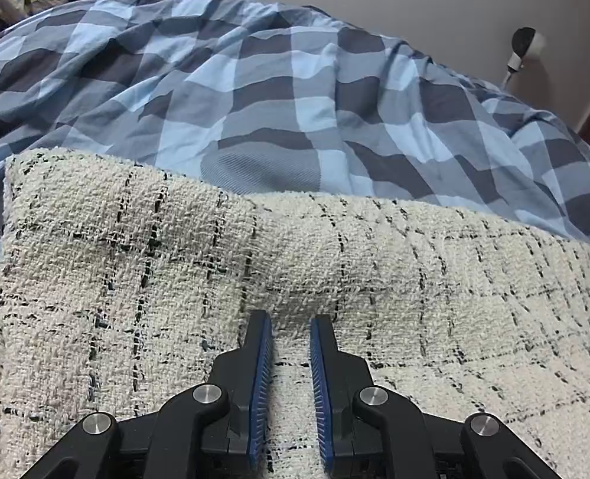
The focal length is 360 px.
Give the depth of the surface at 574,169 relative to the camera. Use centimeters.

Around 49.2 centimetres.

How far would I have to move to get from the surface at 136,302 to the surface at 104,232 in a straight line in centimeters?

Around 2.8 centimetres.

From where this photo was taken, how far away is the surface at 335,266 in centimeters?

Around 13.6 centimetres.

